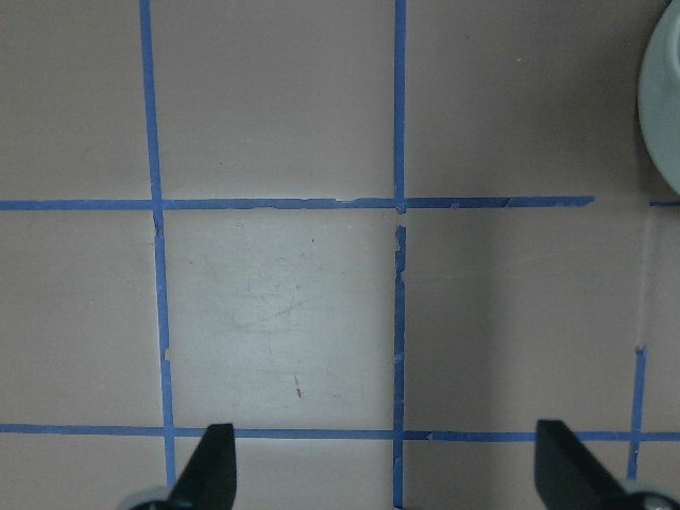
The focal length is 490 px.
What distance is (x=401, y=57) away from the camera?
1.488 feet

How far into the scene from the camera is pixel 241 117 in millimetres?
466

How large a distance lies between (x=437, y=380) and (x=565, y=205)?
0.692 feet

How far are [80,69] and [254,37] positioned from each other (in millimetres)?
169

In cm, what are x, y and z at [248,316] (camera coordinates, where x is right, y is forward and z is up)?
(-9.5, 49.4, -5.9)

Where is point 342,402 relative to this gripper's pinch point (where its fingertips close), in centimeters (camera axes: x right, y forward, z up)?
(-1.3, 34.3, -9.1)

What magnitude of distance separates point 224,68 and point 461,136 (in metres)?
0.230

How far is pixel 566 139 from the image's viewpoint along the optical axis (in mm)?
459

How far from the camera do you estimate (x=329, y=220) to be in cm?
47.7

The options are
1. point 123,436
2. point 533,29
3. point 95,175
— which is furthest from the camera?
point 123,436

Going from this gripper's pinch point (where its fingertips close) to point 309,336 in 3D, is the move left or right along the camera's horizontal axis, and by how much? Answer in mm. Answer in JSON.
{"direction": "left", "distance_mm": 46}

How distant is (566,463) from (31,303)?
0.530 m

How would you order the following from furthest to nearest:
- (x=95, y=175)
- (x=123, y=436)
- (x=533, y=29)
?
1. (x=123, y=436)
2. (x=95, y=175)
3. (x=533, y=29)

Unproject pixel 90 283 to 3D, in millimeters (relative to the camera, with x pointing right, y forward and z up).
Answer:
(-253, 495, -26)

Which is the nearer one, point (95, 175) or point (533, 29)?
point (533, 29)

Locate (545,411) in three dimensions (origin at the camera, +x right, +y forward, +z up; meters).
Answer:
(0.204, 0.497, -0.156)

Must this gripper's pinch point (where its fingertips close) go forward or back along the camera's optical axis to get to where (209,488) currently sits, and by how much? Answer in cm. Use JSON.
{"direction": "back", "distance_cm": 4.0}

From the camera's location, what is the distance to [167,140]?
0.472 m

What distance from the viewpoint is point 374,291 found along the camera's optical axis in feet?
1.593

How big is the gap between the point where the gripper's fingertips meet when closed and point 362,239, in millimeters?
327

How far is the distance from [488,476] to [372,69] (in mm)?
422

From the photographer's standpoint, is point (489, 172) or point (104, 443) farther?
point (104, 443)

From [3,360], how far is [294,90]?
16.06 inches

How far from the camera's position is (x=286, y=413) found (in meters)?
0.507

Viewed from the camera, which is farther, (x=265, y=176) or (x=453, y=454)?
(x=453, y=454)

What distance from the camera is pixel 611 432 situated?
0.497 metres

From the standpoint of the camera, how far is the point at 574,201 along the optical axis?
46.6 cm
